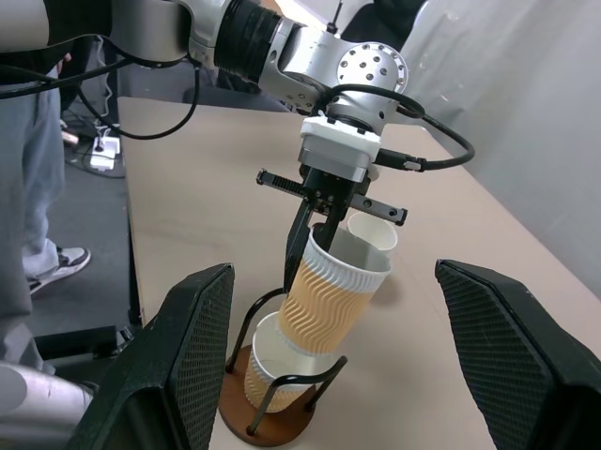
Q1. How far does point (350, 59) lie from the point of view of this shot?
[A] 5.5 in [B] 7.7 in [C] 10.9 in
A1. C

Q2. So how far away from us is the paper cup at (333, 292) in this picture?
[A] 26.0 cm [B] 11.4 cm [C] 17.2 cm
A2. A

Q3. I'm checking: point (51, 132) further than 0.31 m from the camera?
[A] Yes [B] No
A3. A

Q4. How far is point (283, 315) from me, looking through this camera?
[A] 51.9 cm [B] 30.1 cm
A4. B

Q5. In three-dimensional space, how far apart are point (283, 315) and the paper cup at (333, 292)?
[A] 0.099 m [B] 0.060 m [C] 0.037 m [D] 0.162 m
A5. B

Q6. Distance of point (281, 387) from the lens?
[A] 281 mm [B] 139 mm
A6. A

